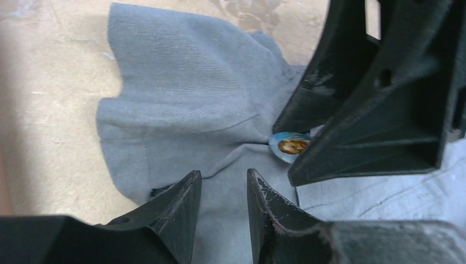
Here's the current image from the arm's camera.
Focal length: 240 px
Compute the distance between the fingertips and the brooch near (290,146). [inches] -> 2.0 inches
